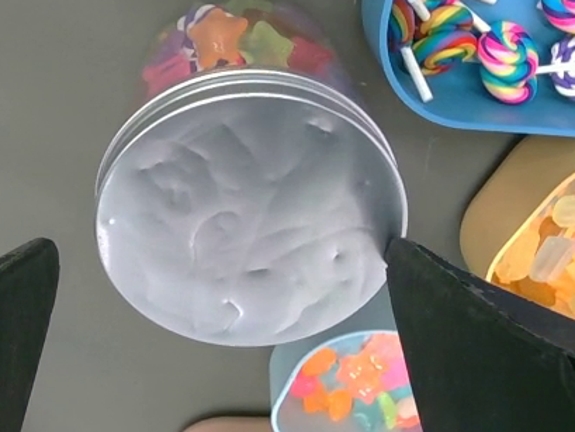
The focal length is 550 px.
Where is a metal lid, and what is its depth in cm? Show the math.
Pixel: (252, 200)
Edges: (96, 222), (403, 192)
Size in pixels = √((403 - 96)² + (222 - 192)²) = 308 px
Real size ≈ 8.0 cm
Distance = focal length · real size / size in pixels = 550 · 8.0 / 308 = 14.3 cm
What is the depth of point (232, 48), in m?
0.178
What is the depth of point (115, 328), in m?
0.303
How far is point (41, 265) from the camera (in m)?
0.135
